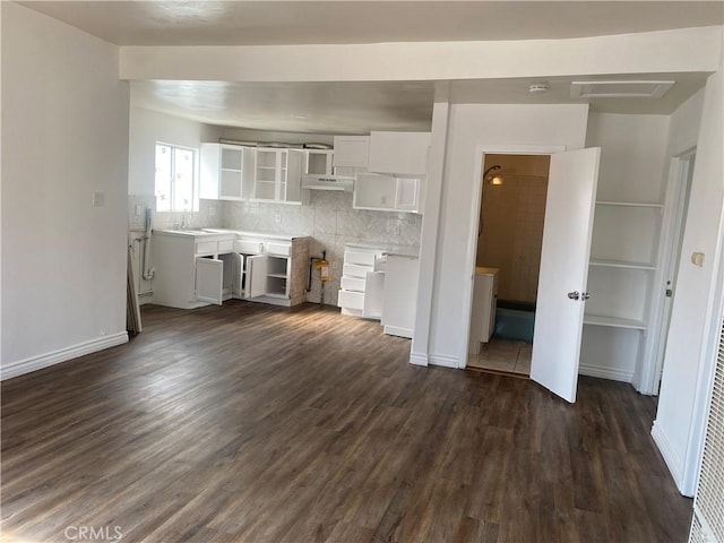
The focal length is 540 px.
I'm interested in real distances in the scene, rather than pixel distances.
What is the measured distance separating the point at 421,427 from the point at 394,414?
0.25 meters

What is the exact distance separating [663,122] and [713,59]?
4.89 feet

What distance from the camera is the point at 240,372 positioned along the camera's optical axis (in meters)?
4.29

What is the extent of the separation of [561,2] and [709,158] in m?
1.22

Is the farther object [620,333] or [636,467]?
[620,333]

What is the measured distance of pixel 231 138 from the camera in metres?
7.78

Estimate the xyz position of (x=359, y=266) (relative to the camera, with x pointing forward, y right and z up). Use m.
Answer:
(6.66, -0.03, 0.06)

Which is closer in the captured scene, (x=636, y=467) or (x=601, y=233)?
(x=636, y=467)

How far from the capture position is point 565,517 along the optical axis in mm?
2525

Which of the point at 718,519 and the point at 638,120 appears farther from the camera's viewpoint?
the point at 638,120

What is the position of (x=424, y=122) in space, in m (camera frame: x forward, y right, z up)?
(6.14, 0.72, 1.70)

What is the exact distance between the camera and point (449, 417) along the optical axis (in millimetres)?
3648

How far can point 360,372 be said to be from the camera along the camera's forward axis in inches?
178

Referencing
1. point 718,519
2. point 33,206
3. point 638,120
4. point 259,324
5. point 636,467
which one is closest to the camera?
point 718,519

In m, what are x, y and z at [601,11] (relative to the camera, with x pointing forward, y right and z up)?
(2.95, 1.31, 1.42)

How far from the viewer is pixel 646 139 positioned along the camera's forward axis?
4570 mm

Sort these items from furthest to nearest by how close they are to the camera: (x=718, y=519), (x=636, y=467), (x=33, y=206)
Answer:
1. (x=33, y=206)
2. (x=636, y=467)
3. (x=718, y=519)

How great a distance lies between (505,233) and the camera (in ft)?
25.3

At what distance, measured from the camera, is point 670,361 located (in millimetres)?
3311

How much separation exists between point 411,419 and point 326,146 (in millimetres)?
4641

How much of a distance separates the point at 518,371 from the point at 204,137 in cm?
526

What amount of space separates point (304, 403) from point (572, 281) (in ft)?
7.19

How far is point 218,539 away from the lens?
2172 millimetres
